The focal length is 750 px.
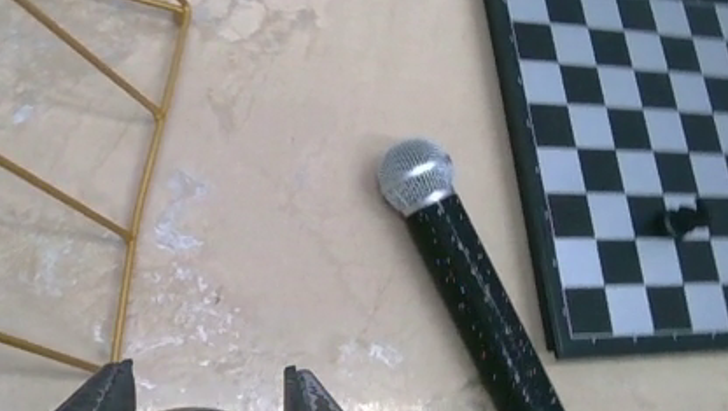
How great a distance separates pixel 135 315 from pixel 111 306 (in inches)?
0.63

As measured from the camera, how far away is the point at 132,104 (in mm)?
490

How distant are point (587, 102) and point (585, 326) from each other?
180 mm

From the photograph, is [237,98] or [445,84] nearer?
[237,98]

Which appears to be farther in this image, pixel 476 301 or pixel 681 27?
pixel 681 27

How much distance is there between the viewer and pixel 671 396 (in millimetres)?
586

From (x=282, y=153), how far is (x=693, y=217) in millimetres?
311

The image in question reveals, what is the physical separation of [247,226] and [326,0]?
0.195m

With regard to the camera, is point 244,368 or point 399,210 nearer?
point 244,368

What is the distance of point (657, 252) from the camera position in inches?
23.52

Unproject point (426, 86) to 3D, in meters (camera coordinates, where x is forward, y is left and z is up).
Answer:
(0.591, -0.044, 0.089)

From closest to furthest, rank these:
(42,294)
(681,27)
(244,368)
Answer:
1. (42,294)
2. (244,368)
3. (681,27)

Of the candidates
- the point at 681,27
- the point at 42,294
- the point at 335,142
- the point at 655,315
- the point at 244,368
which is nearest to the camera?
the point at 42,294

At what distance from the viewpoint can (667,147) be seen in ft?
2.093

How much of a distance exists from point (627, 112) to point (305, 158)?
0.886 ft

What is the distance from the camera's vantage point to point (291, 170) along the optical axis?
52.2 cm

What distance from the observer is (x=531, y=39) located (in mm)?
621

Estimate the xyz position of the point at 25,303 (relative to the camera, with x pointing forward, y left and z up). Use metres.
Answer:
(0.421, 0.202, -0.058)

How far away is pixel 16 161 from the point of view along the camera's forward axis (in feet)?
1.466

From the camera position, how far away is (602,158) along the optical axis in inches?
23.94

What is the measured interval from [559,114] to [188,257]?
309 mm

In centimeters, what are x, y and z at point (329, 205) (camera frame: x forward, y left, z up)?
(52.5, 2.6, 0.0)

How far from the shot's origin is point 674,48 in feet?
2.231
